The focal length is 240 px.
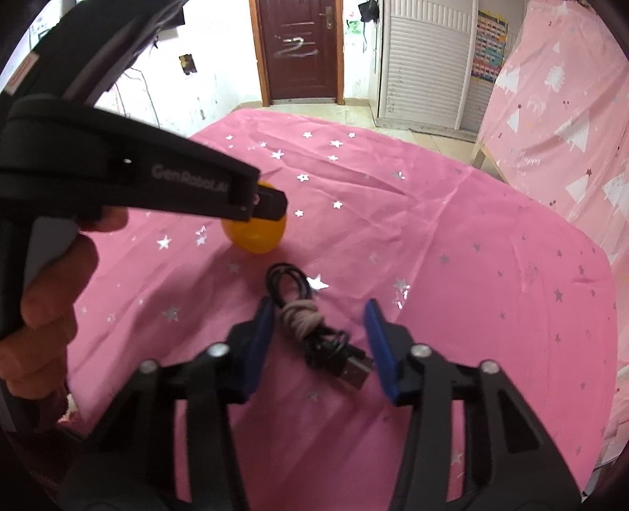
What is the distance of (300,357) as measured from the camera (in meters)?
0.113

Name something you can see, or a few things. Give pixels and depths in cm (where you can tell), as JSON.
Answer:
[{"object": "brown door", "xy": [301, 51], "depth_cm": 188.0}, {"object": "bundled black USB cable", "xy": [315, 326]}]

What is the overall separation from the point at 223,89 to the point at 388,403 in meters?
2.705

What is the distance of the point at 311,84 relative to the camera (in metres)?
2.168

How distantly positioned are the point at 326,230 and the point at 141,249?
0.504 ft

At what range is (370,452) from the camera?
0.081 metres

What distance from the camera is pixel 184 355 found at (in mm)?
112

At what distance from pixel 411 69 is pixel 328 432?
2.147 metres

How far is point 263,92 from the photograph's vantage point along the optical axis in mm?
2220

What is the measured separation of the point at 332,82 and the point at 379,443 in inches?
108.37

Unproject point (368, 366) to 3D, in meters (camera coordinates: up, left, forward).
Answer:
(-0.054, -0.022, 0.099)

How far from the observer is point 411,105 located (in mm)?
1698

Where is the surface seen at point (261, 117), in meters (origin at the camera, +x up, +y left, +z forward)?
(0.187, 0.083, 0.305)

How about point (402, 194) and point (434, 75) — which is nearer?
point (402, 194)

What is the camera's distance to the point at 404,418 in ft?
0.296

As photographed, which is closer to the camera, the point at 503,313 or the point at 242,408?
the point at 242,408

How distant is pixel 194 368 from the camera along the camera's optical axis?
6.4 cm

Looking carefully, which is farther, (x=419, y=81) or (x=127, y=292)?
(x=419, y=81)
